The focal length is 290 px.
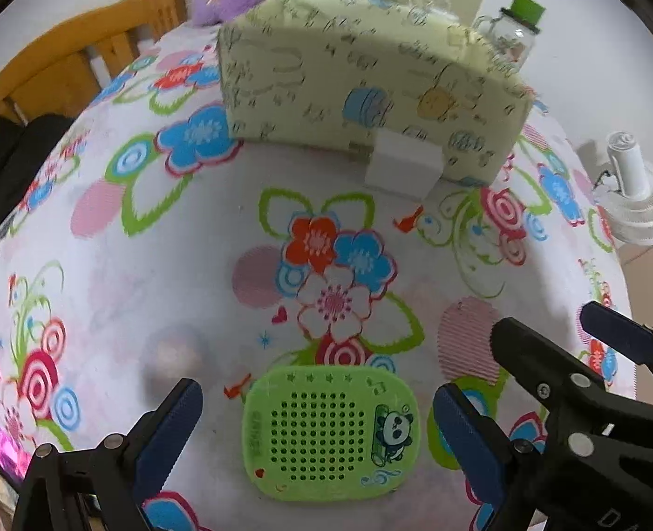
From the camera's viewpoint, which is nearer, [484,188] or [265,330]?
[265,330]

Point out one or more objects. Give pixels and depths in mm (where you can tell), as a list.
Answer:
- lit phone [5,450]
- small white box [403,166]: 167 mm
- panda sticker [393,435]: 121 mm
- yellow-green fabric bin [359,82]: 142 mm

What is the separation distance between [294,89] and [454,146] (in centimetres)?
11.0

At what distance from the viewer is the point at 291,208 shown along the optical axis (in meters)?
0.179

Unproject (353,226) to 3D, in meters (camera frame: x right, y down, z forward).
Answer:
(0.017, -0.024, 0.178)

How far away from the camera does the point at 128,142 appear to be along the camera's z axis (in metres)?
0.198

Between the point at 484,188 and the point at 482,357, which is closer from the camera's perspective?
the point at 482,357

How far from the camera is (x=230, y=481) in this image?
10.9 cm

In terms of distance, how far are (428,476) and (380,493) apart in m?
0.032

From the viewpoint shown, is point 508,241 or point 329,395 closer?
point 329,395

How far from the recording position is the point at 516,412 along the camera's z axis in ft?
0.452

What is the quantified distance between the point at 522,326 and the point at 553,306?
14.2 cm

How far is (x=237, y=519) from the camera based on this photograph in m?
0.100

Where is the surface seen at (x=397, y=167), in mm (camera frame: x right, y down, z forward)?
(44, -62, 169)

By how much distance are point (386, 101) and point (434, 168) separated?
2.00 inches

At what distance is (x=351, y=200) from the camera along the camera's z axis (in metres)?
0.186

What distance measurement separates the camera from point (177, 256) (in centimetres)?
15.8

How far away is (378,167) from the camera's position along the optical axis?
17.3 cm
